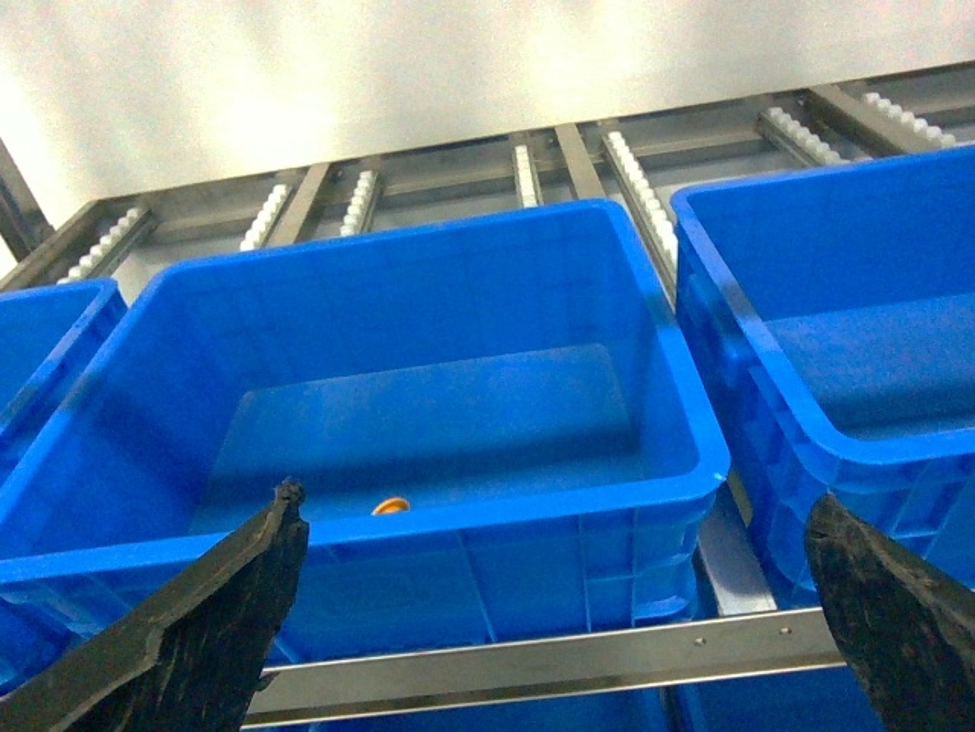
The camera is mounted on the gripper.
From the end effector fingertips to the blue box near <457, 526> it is 21 centimeters.
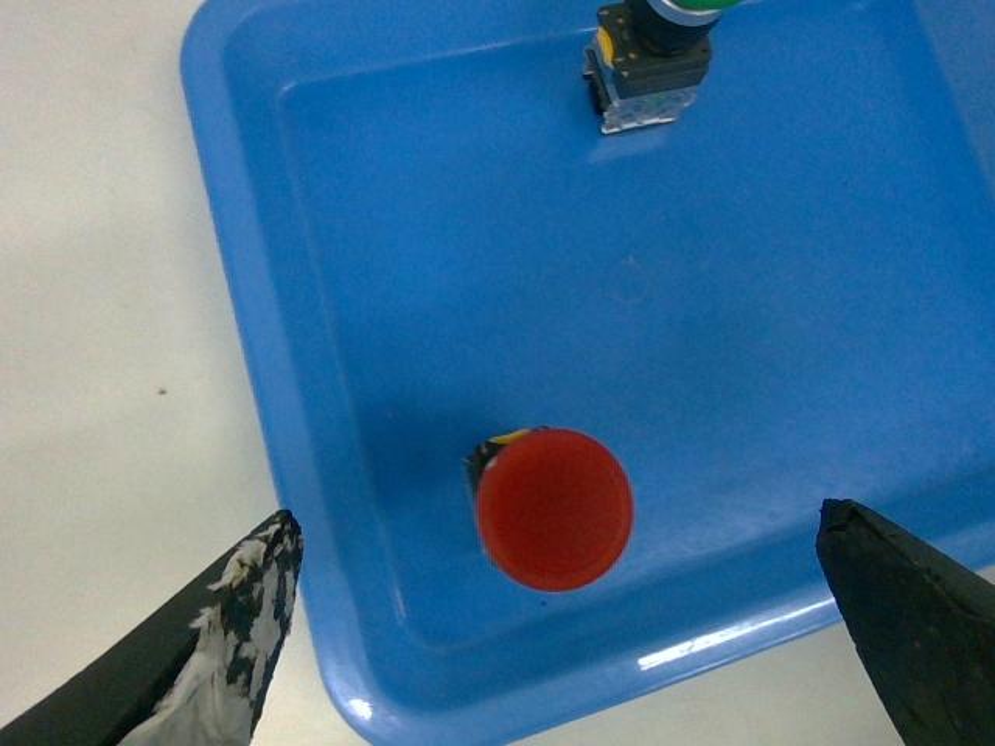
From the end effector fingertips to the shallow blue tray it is 11 centimeters.
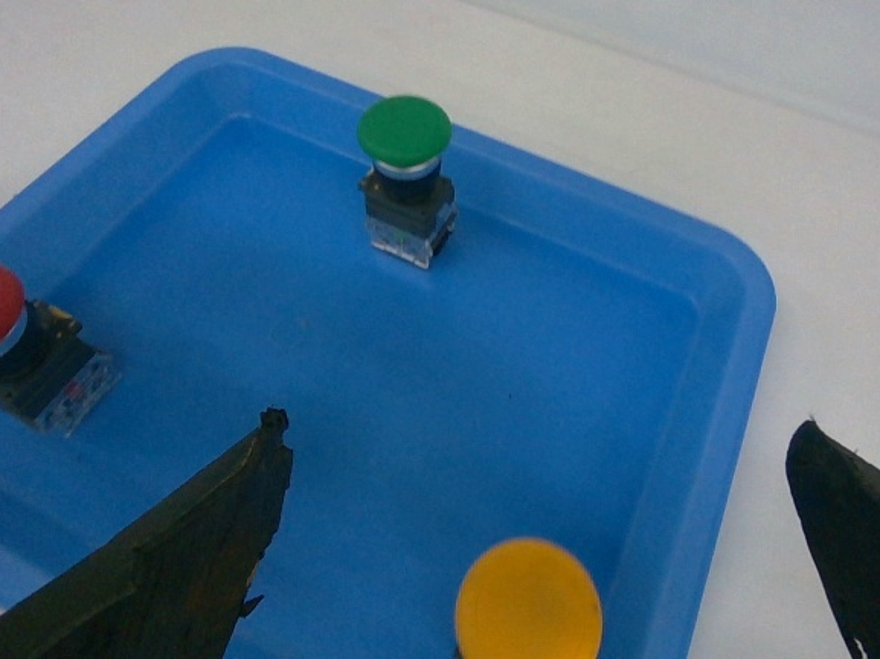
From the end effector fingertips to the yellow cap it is 8 centimeters.
